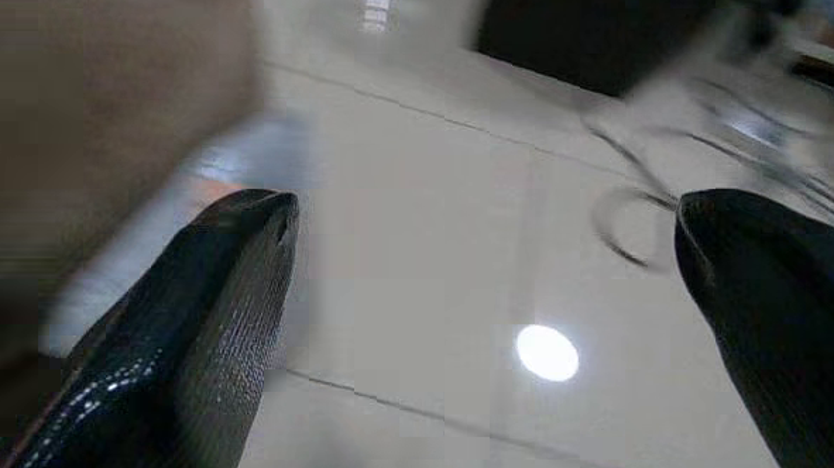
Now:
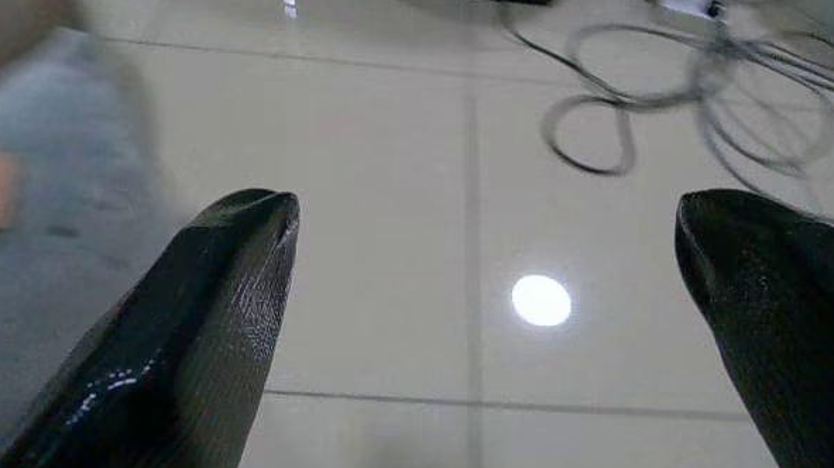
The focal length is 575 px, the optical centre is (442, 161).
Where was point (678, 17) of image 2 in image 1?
[737, 135]
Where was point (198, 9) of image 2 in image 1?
[324, 43]
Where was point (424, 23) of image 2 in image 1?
[510, 94]
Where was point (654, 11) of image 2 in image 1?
[716, 125]
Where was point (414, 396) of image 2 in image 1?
[446, 417]
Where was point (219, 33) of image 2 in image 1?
[338, 68]
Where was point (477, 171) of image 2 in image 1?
[532, 237]
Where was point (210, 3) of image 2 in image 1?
[335, 40]
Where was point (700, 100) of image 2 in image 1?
hidden
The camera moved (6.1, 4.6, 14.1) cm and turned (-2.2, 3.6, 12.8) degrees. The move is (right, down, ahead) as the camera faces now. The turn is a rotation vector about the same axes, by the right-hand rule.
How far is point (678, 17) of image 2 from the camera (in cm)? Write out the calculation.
In image 1: (737, 135)
Lens distortion: small
Corrected for the turn = (737, 135) rotated by (2.2, -3.6, -12.8) degrees = (679, 55)
Parallax in y = 55 - 17 = 38 px
Pixels from centre = 55 - 161 = -106 px
Depth = (focal length · move down - pixels from centre · move ahead) / parallax = (575 · 4.6 - (-106) · 14.1) / 38 = (2645 - (-1494.6)) / 38 = 4139.6 / 38 = 108.9 cm
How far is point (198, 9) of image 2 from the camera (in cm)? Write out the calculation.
In image 1: (324, 43)
Lens distortion: small
Corrected for the turn = (324, 43) rotated by (2.2, -3.6, -12.8) degrees = (259, 52)
Parallax in x = 259 - 198 = 61 px
Pixels from centre = 259 - 442 = -183 px
Depth = (focal length · move right - pixels from centre · move ahead) / parallax = (575 · 6.1 - (-183) · 14.1) / 61 = (3507.5 - (-2580.3)) / 61 = 6087.8 / 61 = 99.8 cm
